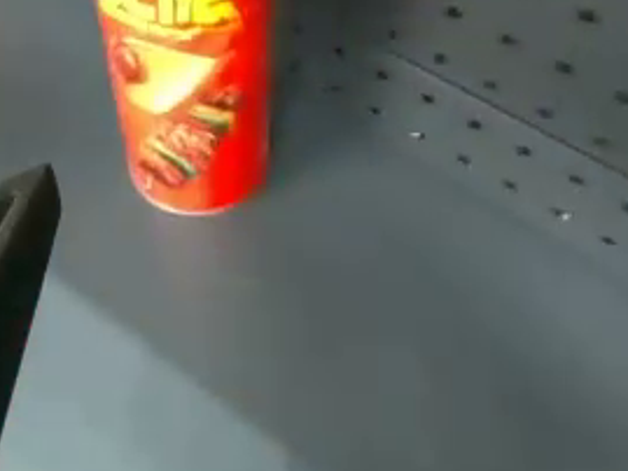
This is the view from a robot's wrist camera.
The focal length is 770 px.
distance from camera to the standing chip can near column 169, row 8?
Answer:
26.0 centimetres
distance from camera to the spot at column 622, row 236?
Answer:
35.5 centimetres
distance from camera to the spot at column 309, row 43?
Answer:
38.4 centimetres
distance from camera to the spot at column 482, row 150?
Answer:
37.0 centimetres
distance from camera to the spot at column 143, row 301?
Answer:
34.6 centimetres
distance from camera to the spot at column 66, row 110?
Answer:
39.8 centimetres
